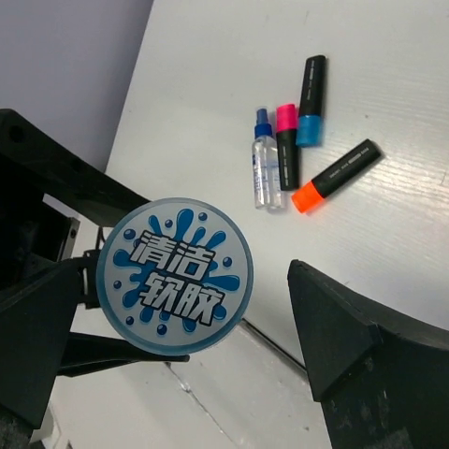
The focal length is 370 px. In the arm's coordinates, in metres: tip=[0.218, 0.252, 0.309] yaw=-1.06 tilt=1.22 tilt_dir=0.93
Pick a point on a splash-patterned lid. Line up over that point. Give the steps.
Splash-patterned lid: at (175, 276)
Going straight down, the gripper lands at: (182, 268)
Gap right in the picture ≈ -0.001 m
Gap up in the picture ≈ -0.003 m
Picture right, in the arm's axes = (cos(yaw), sin(yaw)) = (cos(-1.06), sin(-1.06)) = (0.489, -0.872)
Picture up, in the arm's axes = (-sin(yaw), cos(yaw)) = (0.872, 0.489)
Move = gap right × picture right + gap up × picture up = -0.001 × (0.489, -0.872) + (-0.003) × (0.872, 0.489) = (-0.003, -0.001) m
Goal = tip + move = (0.218, 0.252) + (-0.003, -0.001) = (0.215, 0.251) m
Length of the move = √((-0.003)² + (-0.001)²) = 0.003 m
Lined up before the move (within 0.02 m)? 0.003 < 0.02, so yes
